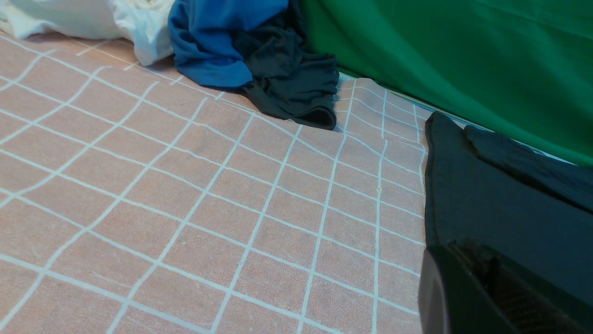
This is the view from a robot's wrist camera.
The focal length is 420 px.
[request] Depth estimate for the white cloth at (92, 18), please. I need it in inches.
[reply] Around 17.6 inches
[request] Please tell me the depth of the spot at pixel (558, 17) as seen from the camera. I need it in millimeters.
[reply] Around 568 millimeters
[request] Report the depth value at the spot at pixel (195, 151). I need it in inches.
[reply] Around 14.5 inches
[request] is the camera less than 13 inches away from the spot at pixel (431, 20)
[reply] No
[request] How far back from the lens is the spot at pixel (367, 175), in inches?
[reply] Around 16.9 inches
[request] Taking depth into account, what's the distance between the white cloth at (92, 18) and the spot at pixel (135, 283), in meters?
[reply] Around 0.328 meters
